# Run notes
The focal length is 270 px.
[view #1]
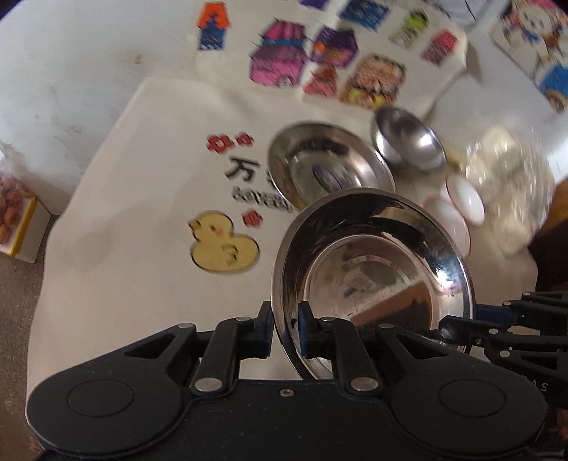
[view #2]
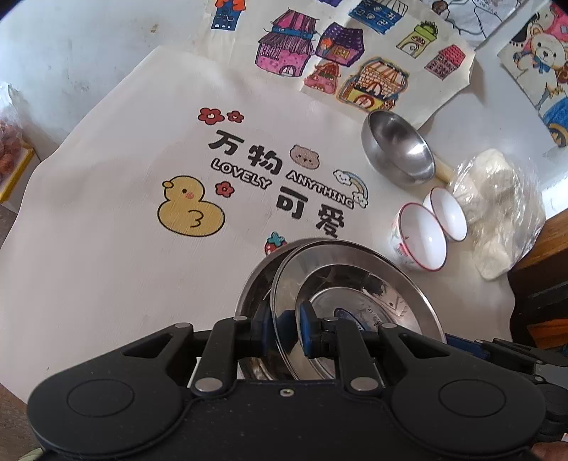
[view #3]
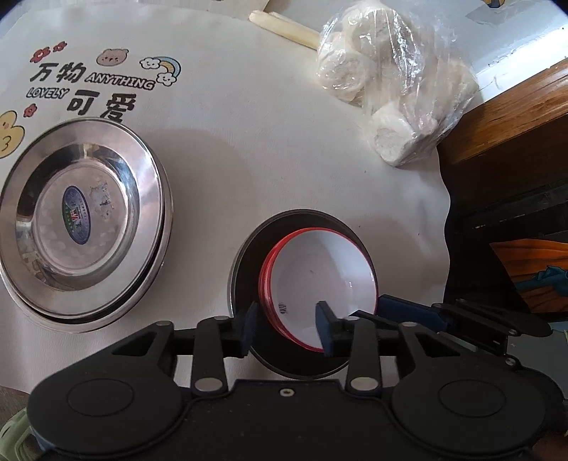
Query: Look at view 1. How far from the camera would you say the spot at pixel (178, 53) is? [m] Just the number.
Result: 0.285
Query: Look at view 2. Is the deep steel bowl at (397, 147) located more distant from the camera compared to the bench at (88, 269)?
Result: yes
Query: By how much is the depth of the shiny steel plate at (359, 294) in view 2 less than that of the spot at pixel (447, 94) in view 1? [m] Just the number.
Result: 0.109
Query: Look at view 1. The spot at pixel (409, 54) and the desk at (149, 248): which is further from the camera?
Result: spot at pixel (409, 54)
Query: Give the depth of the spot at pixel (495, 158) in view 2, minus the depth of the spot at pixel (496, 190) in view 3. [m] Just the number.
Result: -0.114
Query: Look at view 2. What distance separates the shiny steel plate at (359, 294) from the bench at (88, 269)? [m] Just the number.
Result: 0.226
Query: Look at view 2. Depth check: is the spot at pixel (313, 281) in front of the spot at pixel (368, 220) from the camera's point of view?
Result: yes
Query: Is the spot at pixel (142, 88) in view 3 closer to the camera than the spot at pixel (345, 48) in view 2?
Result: yes
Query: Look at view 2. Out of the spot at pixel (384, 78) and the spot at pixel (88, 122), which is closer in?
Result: spot at pixel (88, 122)
